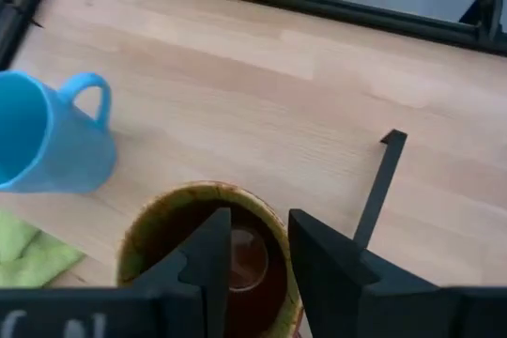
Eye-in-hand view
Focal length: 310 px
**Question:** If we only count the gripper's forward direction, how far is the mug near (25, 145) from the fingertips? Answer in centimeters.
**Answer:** The mug near (25, 145): 16.4 cm.

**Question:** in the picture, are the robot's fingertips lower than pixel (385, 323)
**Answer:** Nope.

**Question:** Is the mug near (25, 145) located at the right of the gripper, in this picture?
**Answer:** nope

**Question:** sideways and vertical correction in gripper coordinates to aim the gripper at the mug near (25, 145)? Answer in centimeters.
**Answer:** Go 19.9 cm left and 2.0 cm down.

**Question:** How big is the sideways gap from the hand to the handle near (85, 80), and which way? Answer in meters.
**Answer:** Roughly 0.123 m left.

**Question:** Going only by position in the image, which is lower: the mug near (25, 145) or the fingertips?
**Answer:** The fingertips are lower in the image.

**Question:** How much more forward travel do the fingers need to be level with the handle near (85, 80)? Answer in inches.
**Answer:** 5.4 in.

